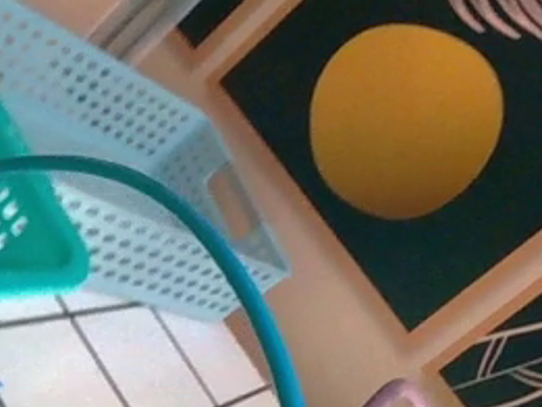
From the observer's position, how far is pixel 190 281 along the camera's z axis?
63.4 cm

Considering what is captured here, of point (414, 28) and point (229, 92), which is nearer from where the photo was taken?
point (414, 28)

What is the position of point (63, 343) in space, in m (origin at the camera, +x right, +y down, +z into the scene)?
(-0.134, 0.091, 0.534)

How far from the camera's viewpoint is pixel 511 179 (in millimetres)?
704

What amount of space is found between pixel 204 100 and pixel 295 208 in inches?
5.79

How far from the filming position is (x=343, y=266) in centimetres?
76.1

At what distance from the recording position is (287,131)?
31.11 inches

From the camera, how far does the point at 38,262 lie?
408mm

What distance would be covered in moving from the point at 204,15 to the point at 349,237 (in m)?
0.270

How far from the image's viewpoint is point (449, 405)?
716mm

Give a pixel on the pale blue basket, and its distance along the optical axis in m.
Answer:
(129, 239), 0.561 m

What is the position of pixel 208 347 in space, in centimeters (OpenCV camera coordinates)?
(-5.1, 11.9, 67.4)

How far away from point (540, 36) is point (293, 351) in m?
0.360

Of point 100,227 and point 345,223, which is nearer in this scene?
point 100,227

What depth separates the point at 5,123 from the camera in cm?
44.6

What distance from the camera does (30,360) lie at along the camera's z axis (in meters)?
0.499

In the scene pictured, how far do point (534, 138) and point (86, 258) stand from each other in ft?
1.424

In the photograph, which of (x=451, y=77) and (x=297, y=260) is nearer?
(x=451, y=77)
